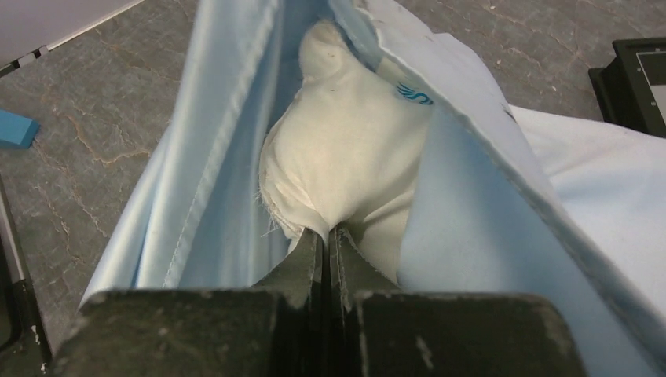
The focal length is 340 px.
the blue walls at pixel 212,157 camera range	0.132 meters
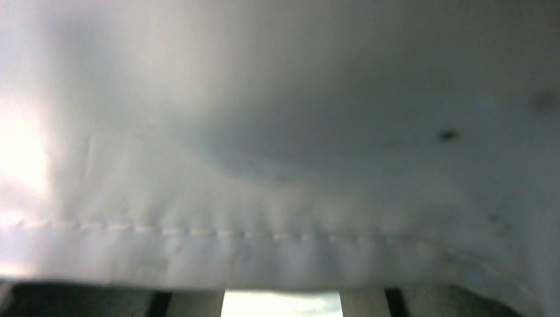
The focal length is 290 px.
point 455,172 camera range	0.069 meters
